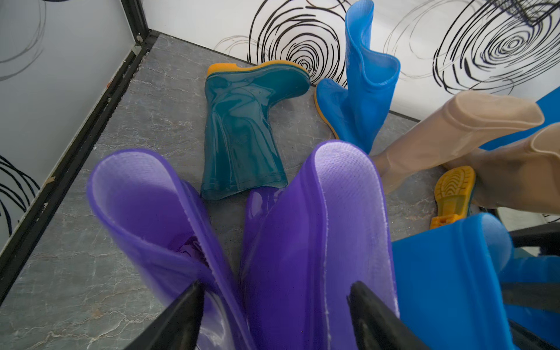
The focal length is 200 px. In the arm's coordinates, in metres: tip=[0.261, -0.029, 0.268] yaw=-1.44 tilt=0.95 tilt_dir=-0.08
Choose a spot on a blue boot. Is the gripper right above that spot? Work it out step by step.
Blue boot: pixel (358, 102)
Where the gripper would land: (232, 282)
Error right in the image ≈ 0.158 m
Error up in the image ≈ 0.238 m
Image right, in the arm's axes = (cos(yaw), sin(yaw)) = (cos(-1.44), sin(-1.44)) = (0.130, -0.991)
Image up, in the arm's axes = (-sin(yaw), cos(yaw)) = (0.991, 0.130)
Move = error right · image right + error up · image up = 0.158 · (0.130, -0.991) + 0.238 · (0.991, 0.130) = (0.256, -0.126) m
Target = tip + move = (0.261, -0.029) + (0.256, -0.126) = (0.517, -0.155) m
Distance to move = √(0.256² + (-0.126)²) = 0.285 m
Lined up (within 0.02 m)? 0.285 ≥ 0.02, so no
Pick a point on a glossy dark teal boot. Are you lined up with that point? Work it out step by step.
Glossy dark teal boot: pixel (242, 157)
Where the gripper would land: (232, 282)
Error right in the image ≈ -0.006 m, ignoring height (the point only appears right of the landing spot because of the viewpoint)
Error up in the image ≈ 0.192 m
Image right, in the arm's axes = (cos(yaw), sin(yaw)) = (cos(-1.44), sin(-1.44)) = (0.130, -0.991)
Image up, in the arm's axes = (-sin(yaw), cos(yaw)) = (0.991, 0.130)
Move = error right · image right + error up · image up = -0.006 · (0.130, -0.991) + 0.192 · (0.991, 0.130) = (0.189, 0.031) m
Target = tip + move = (0.261, -0.029) + (0.189, 0.031) = (0.450, 0.002) m
Distance to move = √(0.189² + 0.031²) = 0.192 m
Lined up (within 0.02 m)? 0.192 ≥ 0.02, so no
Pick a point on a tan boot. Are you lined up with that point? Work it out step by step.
Tan boot: pixel (475, 118)
Where the gripper would land: (232, 282)
Error right in the image ≈ 0.230 m
Error up in the image ≈ 0.153 m
Image right, in the arm's axes = (cos(yaw), sin(yaw)) = (cos(-1.44), sin(-1.44)) = (0.130, -0.991)
Image up, in the arm's axes = (-sin(yaw), cos(yaw)) = (0.991, 0.130)
Move = error right · image right + error up · image up = 0.230 · (0.130, -0.991) + 0.153 · (0.991, 0.130) = (0.182, -0.208) m
Target = tip + move = (0.261, -0.029) + (0.182, -0.208) = (0.443, -0.237) m
Distance to move = √(0.182² + (-0.208)²) = 0.276 m
Lined up (within 0.02 m)? 0.276 ≥ 0.02, so no
